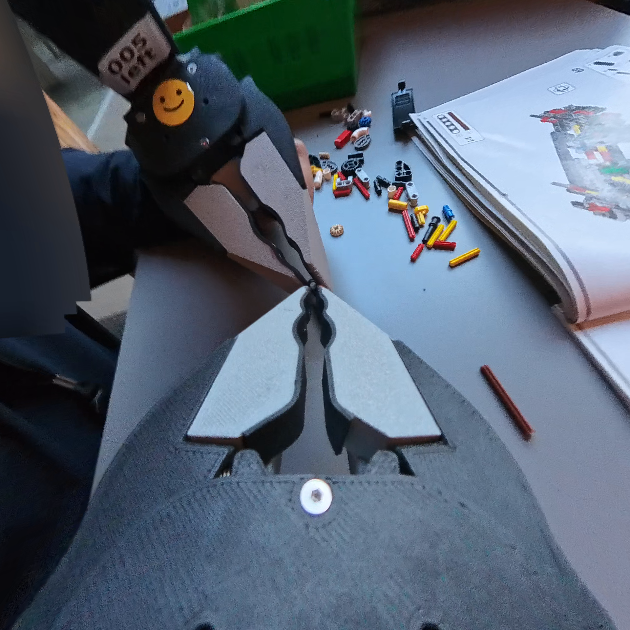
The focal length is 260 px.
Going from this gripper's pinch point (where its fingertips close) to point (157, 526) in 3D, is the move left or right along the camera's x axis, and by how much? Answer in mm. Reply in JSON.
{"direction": "left", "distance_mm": 27}

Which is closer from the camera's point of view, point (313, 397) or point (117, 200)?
point (313, 397)

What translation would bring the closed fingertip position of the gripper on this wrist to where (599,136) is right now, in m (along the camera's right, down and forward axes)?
(0.222, -0.125, 0.053)

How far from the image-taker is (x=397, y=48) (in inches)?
14.68

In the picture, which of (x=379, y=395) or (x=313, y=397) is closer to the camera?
(x=379, y=395)

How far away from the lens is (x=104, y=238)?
0.300m

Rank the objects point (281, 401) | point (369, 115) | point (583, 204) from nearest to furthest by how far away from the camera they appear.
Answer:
point (281, 401) → point (583, 204) → point (369, 115)

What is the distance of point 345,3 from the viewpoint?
26.5cm

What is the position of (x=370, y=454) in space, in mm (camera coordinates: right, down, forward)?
(14, 36, 68)

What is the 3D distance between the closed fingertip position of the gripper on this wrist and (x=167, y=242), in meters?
0.230

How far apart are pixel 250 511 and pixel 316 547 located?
1.3 centimetres

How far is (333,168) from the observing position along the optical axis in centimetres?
28.1

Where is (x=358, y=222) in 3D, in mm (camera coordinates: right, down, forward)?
(40, -85, 242)

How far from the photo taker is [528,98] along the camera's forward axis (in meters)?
0.250

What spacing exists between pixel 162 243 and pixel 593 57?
0.474 metres

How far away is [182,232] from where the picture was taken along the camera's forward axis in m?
0.291

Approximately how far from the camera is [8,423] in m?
0.186

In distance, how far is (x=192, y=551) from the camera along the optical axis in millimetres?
43

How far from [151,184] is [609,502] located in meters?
0.291

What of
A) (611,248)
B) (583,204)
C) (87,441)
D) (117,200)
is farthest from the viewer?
(117,200)

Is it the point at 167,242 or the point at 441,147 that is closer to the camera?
the point at 441,147

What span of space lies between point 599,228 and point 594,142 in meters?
0.100

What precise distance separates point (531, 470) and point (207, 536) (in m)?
0.163

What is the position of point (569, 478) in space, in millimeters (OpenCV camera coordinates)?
(125, 80, 130)

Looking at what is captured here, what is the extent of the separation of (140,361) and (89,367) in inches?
2.73

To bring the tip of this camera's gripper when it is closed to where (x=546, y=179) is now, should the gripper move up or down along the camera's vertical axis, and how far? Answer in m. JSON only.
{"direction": "up", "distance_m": 0.085}

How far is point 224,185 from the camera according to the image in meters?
0.156
